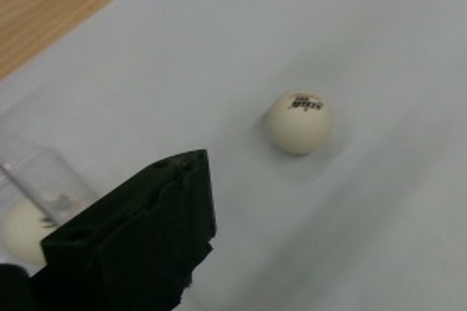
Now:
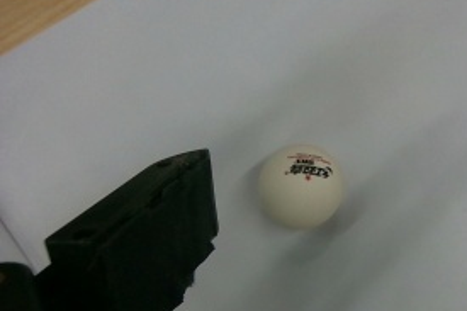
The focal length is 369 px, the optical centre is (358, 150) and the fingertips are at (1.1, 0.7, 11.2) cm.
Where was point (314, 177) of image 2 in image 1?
[309, 109]
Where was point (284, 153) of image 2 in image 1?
[286, 96]
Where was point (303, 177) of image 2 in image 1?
[301, 109]
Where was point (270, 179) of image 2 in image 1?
[277, 114]
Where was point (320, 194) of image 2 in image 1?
[315, 121]
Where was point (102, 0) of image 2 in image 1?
out of view
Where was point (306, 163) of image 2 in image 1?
[303, 100]
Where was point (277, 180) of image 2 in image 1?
[283, 114]
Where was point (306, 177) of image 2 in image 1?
[304, 109]
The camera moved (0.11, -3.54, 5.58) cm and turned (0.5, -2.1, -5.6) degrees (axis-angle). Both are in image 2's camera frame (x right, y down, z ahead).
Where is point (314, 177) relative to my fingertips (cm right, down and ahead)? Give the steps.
Match in image 1: (309, 109)
Lens distortion: small
With the camera's turn undone = (309, 109) rotated by (-0.5, 2.1, 5.6) degrees = (327, 109)
Parallax in y = 109 - 177 = -68 px
Pixels from centre = 109 - 150 = -41 px
Depth = (focal length · move down - pixels from centre · move ahead) / parallax = (369 · (-3.54) - (-41) · 5.58) / (-68) = (-1306.26 - (-228.78)) / (-68) = -1077.48 / (-68) = 15.8 cm
Right of the camera = (x - centre x) · depth / focal length = (314 - 358) · 15.8 / 369 = -1.9 cm
Down from the camera = (y - centre y) · depth / focal length = (177 - 150) · 15.8 / 369 = 1.2 cm
From the fingertips = (right, down, depth) - fingertips = (-1.9, 1.2, 15.8) - (1.1, 0.7, 11.2) = (-3.0, 0.5, 4.6) cm
Is that point where the fingertips would close? no
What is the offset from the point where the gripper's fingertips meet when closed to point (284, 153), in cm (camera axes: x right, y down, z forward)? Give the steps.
Match in image 1: (286, 96)
Lens distortion: small
With the camera's turn undone = (286, 96) rotated by (-0.5, 2.1, 5.6) degrees = (305, 94)
Parallax in y = 94 - 153 = -59 px
Pixels from centre = 94 - 150 = -56 px
Depth = (focal length · move down - pixels from centre · move ahead) / parallax = (369 · (-3.54) - (-56) · 5.58) / (-59) = (-1306.26 - (-312.48)) / (-59) = -993.78 / (-59) = 16.8 cm
Right of the camera = (x - centre x) · depth / focal length = (284 - 358) · 16.8 / 369 = -3.4 cm
Down from the camera = (y - centre y) · depth / focal length = (153 - 150) · 16.8 / 369 = 0.1 cm
From the fingertips = (right, down, depth) - fingertips = (-3.4, 0.1, 16.8) - (1.1, 0.7, 11.2) = (-4.5, -0.6, 5.6) cm
Is that point where the fingertips would close? no
